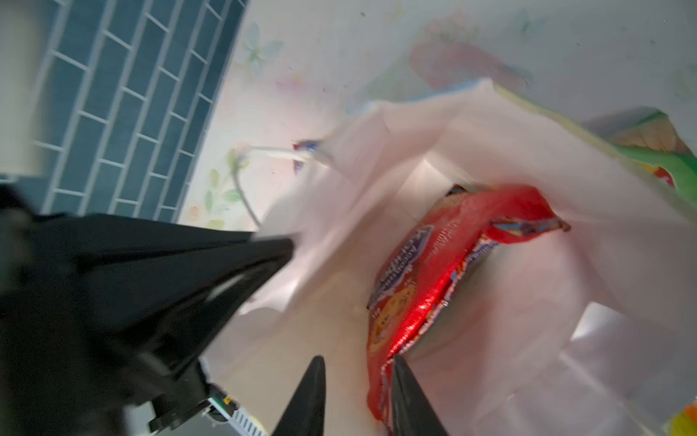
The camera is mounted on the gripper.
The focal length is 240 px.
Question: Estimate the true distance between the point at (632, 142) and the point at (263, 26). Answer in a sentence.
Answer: A straight line from the point at (632, 142) to the point at (263, 26) would be 63.0 centimetres long.

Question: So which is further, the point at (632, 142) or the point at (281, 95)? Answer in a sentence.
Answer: Comparing how far the point at (632, 142) and the point at (281, 95) are from the camera, the farther is the point at (281, 95).

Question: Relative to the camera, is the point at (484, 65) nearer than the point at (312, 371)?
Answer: no

